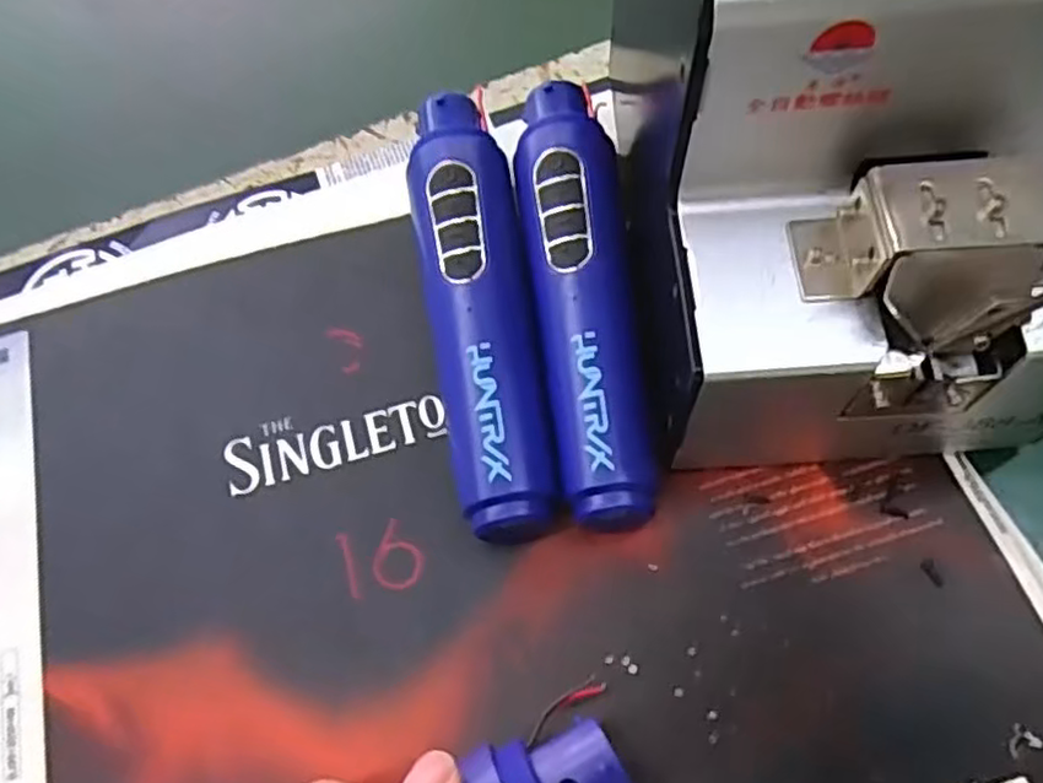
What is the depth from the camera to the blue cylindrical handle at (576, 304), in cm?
29.3
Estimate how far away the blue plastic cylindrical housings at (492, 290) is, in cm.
29.4
